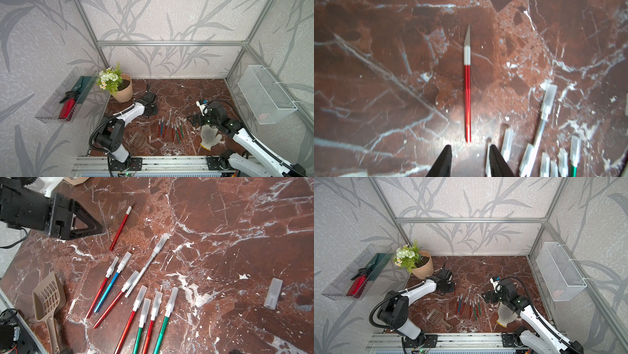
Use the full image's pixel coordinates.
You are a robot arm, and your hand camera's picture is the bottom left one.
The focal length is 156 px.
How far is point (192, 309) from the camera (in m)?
0.261
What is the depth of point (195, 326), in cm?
25.1
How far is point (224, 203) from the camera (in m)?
0.295
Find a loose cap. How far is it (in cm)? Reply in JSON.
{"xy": [273, 296], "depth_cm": 21.5}
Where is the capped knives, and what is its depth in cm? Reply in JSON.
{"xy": [160, 339], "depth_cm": 26.1}
